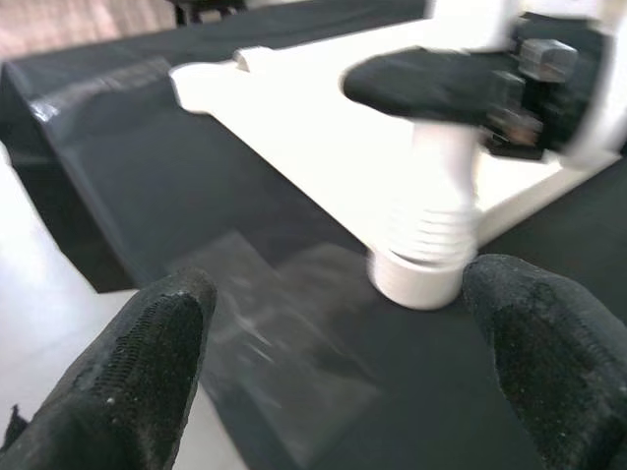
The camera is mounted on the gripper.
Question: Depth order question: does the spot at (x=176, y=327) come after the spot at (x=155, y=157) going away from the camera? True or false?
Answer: False

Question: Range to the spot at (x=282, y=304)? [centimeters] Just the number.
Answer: 25.3

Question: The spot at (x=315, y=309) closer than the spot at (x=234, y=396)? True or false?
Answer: False

